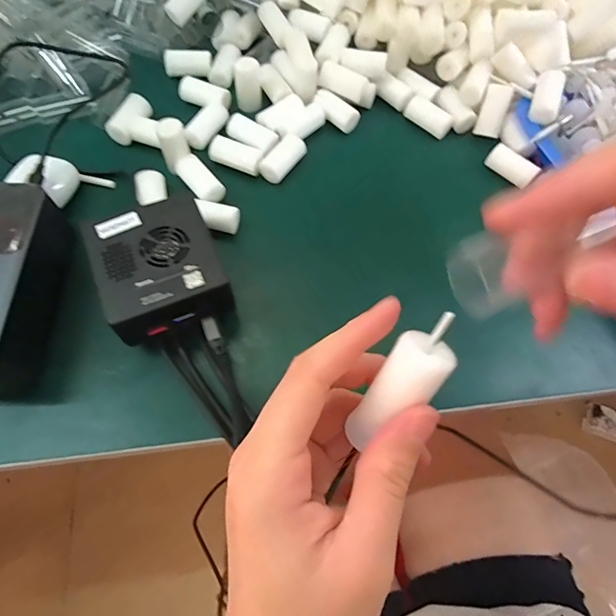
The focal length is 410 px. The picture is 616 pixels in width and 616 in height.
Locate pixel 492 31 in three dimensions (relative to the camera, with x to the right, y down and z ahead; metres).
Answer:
(0.158, -0.236, 0.349)

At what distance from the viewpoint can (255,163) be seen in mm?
329

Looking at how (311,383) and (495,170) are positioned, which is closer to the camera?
(311,383)

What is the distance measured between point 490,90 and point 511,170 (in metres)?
0.071

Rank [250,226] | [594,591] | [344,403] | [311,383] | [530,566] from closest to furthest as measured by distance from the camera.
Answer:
[311,383]
[344,403]
[250,226]
[530,566]
[594,591]

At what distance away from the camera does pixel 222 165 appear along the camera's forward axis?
12.99 inches

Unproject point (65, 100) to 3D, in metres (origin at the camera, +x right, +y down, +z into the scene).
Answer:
(-0.211, -0.180, 0.353)

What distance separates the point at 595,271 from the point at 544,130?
0.270 m

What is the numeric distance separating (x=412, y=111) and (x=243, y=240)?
193 mm

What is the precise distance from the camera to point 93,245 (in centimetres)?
25.0

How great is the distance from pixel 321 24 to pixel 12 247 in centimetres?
31.9

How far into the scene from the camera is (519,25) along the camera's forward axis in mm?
331

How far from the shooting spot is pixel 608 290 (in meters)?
0.120

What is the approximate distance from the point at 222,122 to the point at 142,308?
0.193 metres

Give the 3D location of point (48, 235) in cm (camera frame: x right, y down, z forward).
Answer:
(-17.7, -5.0, 27.7)

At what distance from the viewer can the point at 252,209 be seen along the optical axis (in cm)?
33.3

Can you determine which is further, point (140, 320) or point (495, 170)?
point (495, 170)

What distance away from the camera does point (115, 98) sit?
35.7cm

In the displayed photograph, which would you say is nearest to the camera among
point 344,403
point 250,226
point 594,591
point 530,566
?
point 344,403

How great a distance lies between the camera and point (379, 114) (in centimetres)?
37.7

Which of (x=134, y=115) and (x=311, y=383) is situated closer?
(x=311, y=383)

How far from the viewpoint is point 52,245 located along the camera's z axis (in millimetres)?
281

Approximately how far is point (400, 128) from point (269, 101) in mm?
123
